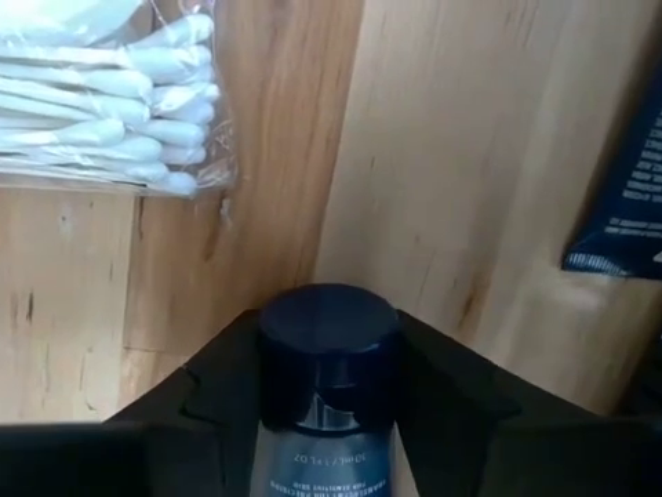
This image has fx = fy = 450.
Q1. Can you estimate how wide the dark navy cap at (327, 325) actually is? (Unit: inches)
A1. 1.0 in

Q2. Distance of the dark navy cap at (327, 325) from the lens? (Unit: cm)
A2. 8.7 cm

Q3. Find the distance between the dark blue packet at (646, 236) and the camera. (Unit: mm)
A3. 99 mm

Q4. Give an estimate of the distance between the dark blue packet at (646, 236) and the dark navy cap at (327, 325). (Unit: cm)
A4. 7.5 cm

